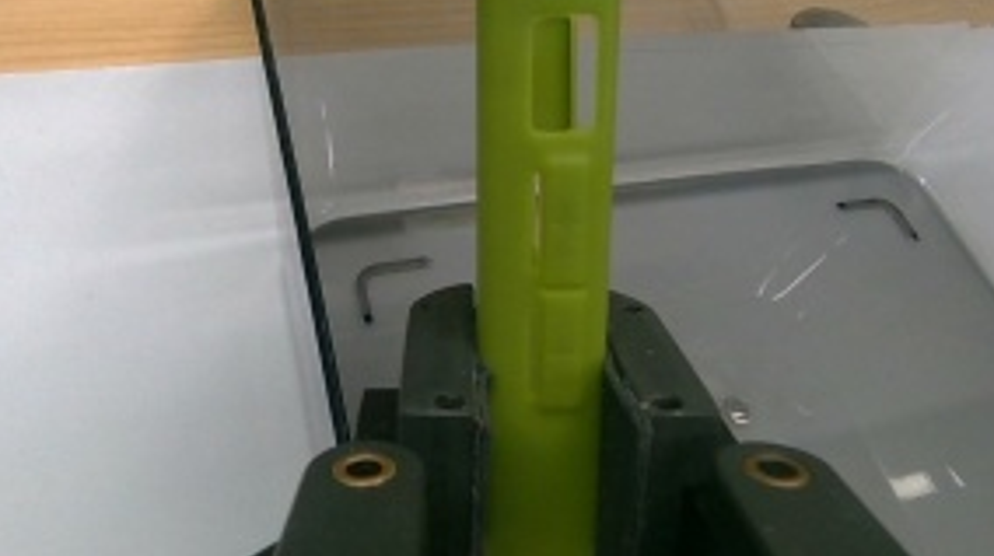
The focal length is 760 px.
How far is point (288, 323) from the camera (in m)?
0.20
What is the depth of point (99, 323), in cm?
19.8
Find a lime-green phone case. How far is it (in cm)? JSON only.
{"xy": [547, 187], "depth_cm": 8.5}
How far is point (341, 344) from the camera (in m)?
0.20
